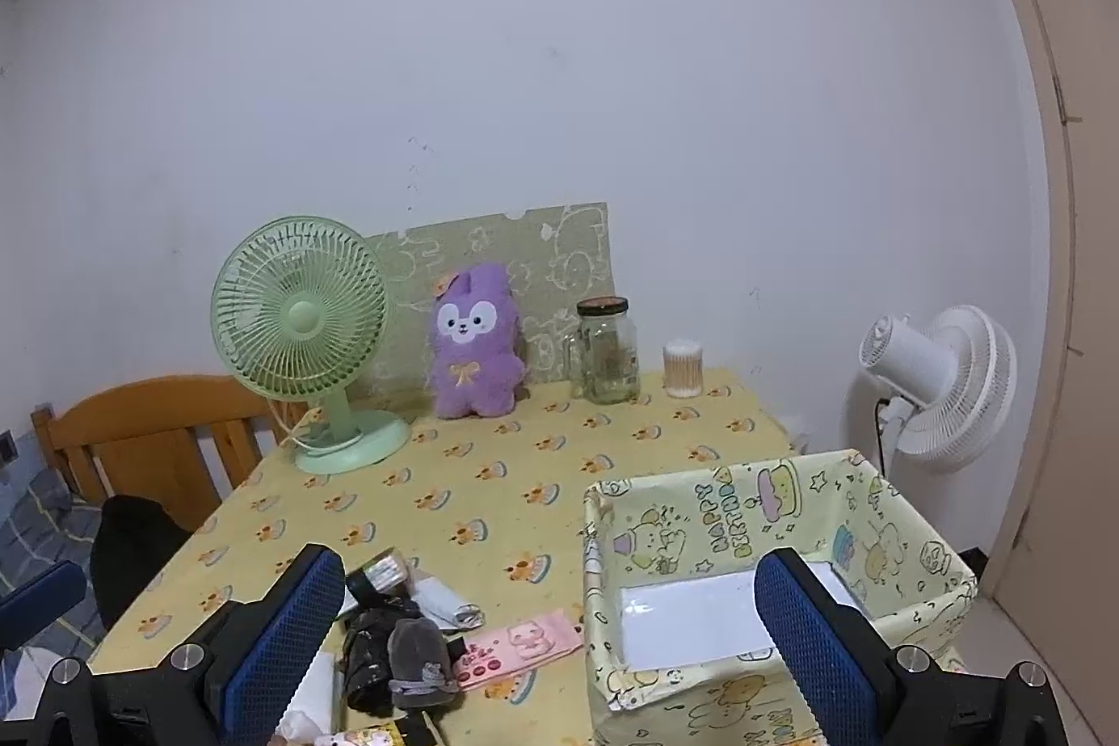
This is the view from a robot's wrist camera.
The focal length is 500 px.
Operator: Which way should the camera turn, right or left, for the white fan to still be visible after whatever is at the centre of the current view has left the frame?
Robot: right
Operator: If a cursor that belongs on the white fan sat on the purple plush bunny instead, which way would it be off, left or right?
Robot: left
